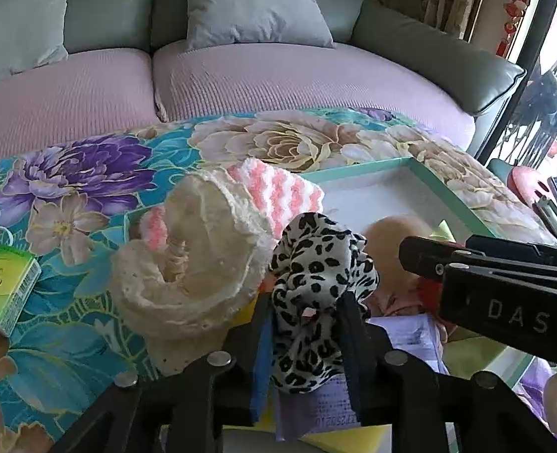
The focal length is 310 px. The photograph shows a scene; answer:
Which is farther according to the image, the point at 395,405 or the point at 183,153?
the point at 183,153

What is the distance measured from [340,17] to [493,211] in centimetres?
96.8

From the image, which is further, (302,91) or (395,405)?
(302,91)

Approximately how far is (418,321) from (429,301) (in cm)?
2.2

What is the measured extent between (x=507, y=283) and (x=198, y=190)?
12.0 cm

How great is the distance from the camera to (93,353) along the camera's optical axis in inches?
6.11

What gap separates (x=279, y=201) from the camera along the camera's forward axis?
22.0 cm

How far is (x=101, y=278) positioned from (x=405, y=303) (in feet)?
0.692

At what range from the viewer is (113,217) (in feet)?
0.769

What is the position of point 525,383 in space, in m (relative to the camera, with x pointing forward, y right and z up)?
(0.163, 0.199, -0.131)

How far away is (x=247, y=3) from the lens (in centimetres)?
62.3

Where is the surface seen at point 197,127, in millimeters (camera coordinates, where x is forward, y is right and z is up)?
(354, -101, 120)

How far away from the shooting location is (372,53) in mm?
851

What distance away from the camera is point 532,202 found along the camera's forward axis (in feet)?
1.223

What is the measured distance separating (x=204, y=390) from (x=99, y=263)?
0.586 feet

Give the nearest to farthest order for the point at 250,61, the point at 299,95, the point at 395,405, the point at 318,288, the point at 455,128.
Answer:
the point at 395,405 → the point at 318,288 → the point at 299,95 → the point at 250,61 → the point at 455,128

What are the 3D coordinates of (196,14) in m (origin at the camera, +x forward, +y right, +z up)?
(0.605, -0.215, 0.520)

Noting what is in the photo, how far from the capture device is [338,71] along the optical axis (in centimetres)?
59.5

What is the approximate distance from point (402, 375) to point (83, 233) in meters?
0.247

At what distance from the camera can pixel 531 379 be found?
0.165 meters

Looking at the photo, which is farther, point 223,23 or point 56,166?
point 223,23

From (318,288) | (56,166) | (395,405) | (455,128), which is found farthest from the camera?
(455,128)

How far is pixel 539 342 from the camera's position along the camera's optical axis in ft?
0.188
